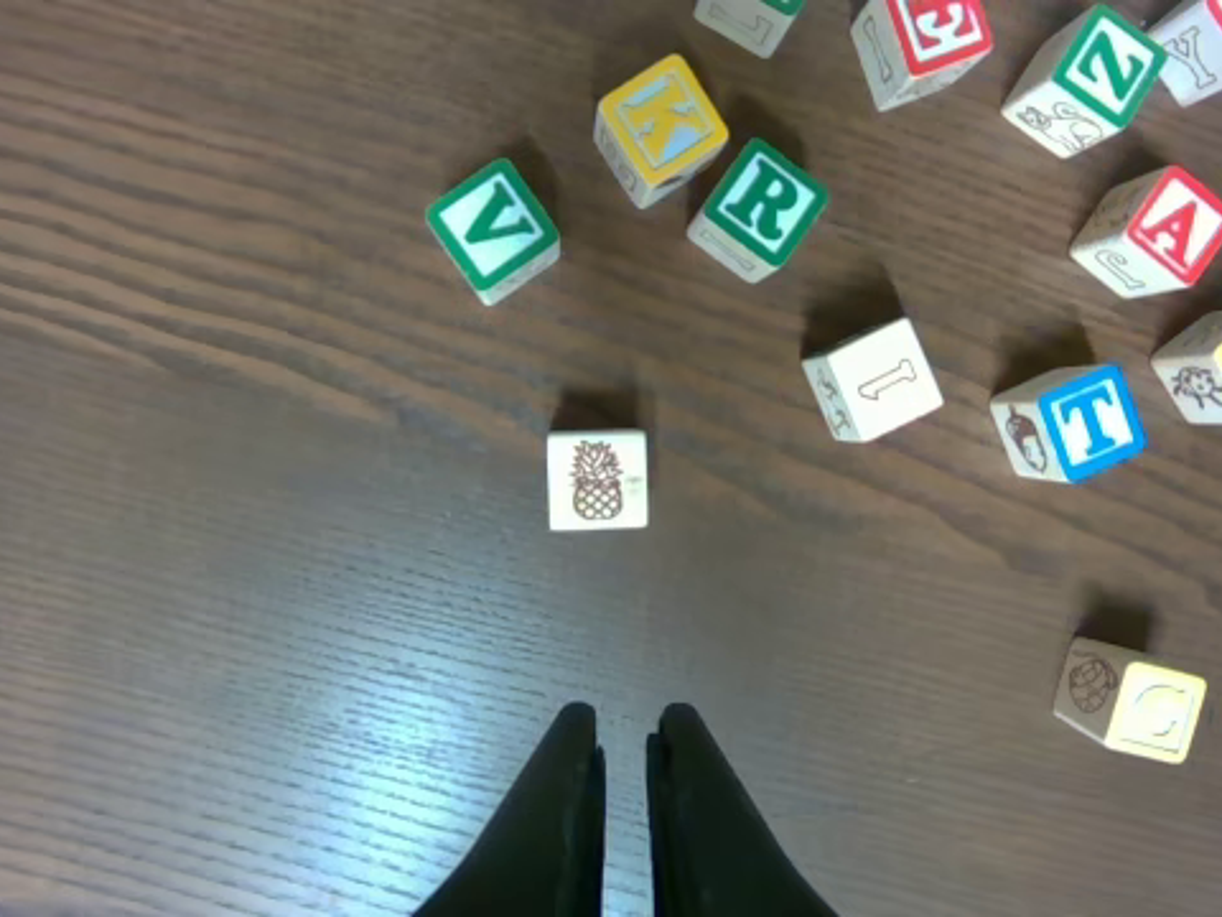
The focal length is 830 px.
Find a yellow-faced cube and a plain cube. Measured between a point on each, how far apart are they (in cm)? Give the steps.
Yellow-faced cube: pixel (660, 128), depth ≈ 24.7 cm
Plain cube: pixel (871, 378), depth ≈ 25.7 cm
Gap in the image plane ≈ 9.9 cm
Depth gap = 25.7 - 24.7 = 1.0 cm
Distance = √(gap in the image plane² + depth gap²) = √(9.9² + 1.0²) = 10.0 cm
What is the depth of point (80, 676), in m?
0.272
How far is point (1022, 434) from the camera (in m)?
0.279
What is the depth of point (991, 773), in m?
0.301
